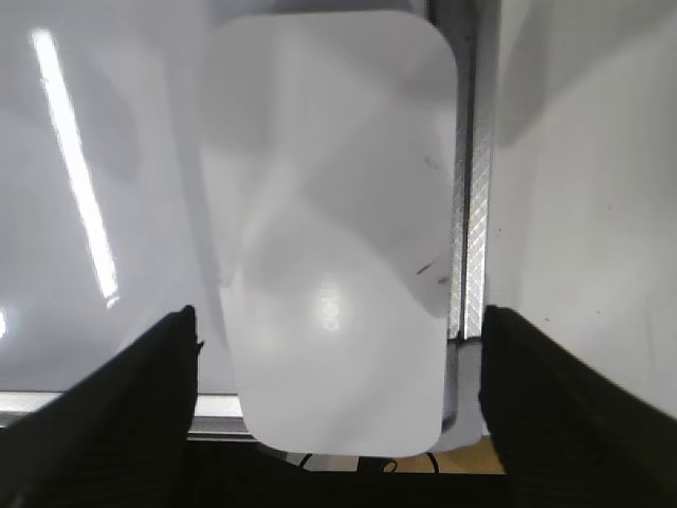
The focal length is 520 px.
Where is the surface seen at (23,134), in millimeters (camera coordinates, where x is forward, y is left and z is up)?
(161, 97, 31)

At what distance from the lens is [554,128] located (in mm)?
152

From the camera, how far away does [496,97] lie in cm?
15.1

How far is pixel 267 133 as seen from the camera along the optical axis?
0.400 ft

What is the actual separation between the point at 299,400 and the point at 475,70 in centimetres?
10.6

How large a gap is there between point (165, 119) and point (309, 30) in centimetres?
6.0

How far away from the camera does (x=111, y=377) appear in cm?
8.8

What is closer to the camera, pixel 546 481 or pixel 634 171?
pixel 546 481

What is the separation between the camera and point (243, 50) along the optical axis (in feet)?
0.388

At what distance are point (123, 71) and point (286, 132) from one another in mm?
61

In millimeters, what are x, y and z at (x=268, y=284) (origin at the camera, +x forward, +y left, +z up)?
(136, 19, -13)

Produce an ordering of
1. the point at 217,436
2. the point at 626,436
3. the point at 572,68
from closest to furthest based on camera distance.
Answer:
the point at 626,436
the point at 572,68
the point at 217,436

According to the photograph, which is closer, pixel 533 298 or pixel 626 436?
pixel 626 436

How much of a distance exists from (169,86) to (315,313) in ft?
0.254

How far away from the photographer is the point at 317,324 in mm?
139

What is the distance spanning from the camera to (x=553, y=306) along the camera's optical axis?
17.9 centimetres

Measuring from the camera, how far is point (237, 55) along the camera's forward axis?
0.389 ft

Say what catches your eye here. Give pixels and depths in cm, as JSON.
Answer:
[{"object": "white eraser", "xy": [332, 233], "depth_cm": 12.8}]
